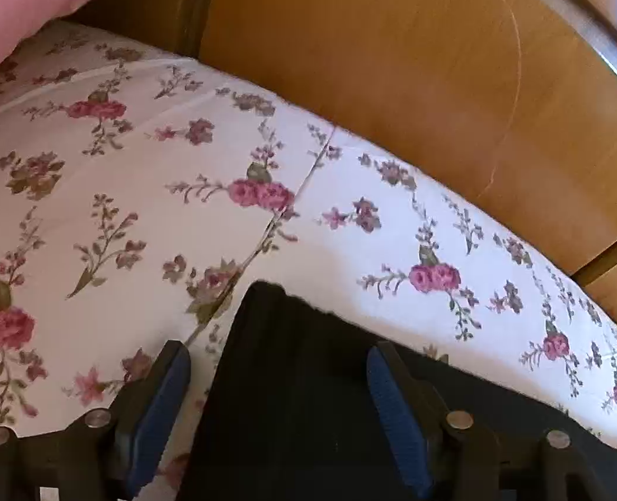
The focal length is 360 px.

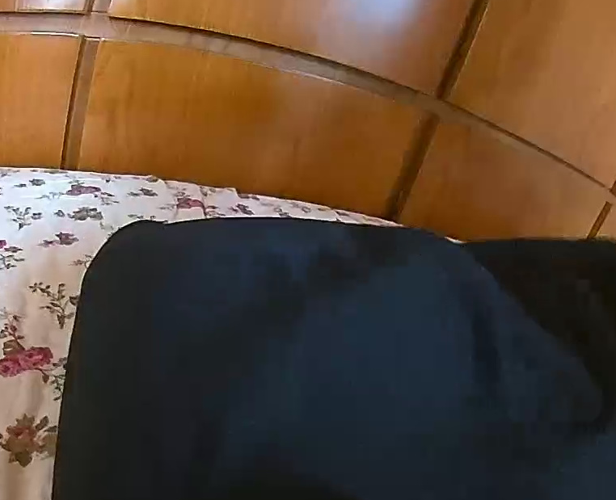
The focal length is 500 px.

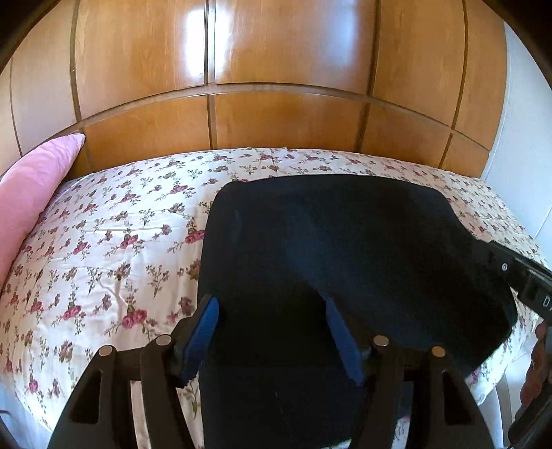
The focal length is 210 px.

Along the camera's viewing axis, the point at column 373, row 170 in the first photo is twenty-one centimetres out.
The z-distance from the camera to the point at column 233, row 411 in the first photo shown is eleven centimetres.
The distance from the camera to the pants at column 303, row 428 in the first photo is twelve centimetres.
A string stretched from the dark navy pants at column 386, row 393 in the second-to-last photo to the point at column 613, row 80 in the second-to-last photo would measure seventy-three centimetres.
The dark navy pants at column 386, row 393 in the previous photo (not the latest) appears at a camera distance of fifteen centimetres.
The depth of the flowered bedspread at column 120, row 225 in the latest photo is twenty-six centimetres.
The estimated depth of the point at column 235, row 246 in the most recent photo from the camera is sixteen centimetres.
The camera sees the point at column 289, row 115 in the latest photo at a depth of forty-five centimetres.
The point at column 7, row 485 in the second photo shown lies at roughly fifteen centimetres from the camera.
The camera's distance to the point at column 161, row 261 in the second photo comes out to eighteen centimetres.
